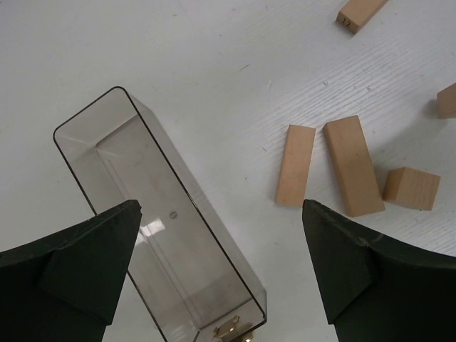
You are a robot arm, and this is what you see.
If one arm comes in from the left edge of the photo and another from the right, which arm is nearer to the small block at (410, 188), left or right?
right
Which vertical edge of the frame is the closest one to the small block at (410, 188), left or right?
right
